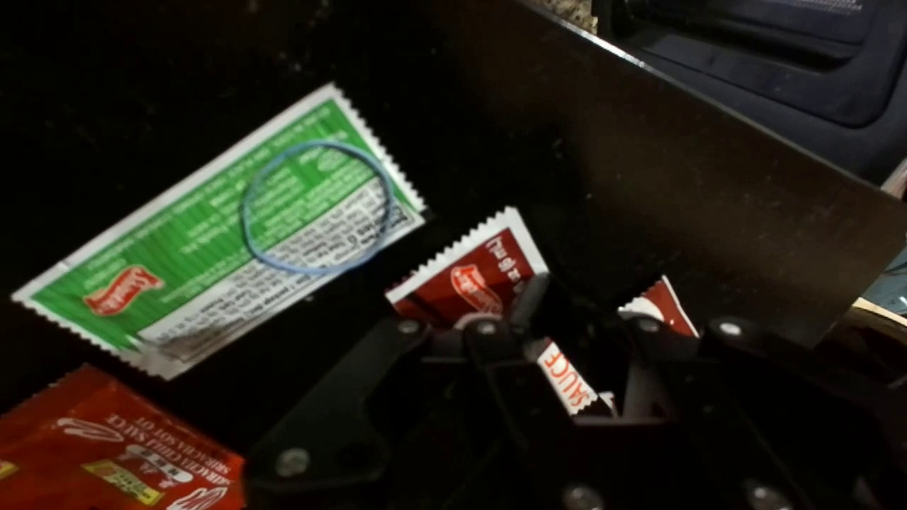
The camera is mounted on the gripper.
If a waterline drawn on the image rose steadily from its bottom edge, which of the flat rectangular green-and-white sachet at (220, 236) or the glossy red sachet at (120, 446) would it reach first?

The glossy red sachet

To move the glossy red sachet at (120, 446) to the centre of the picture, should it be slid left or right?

Right

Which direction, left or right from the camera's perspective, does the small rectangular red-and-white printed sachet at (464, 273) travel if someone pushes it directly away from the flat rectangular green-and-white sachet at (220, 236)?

Right

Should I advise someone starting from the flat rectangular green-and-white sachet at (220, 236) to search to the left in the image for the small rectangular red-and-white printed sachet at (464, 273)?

No

